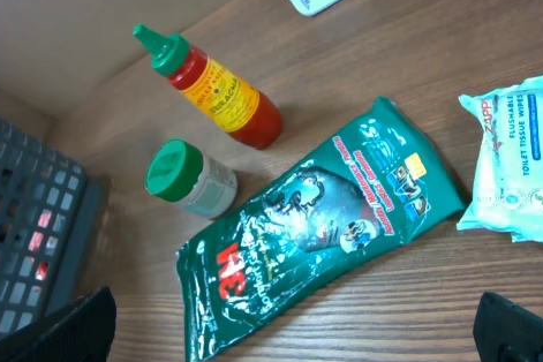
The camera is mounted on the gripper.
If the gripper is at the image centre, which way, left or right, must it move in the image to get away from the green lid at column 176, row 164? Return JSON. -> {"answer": "right"}
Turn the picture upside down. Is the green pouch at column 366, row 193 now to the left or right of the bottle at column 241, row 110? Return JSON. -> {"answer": "left"}
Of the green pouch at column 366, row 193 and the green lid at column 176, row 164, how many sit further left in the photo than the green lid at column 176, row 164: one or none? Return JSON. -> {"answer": "none"}
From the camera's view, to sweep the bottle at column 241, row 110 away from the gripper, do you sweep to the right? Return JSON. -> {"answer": "no"}
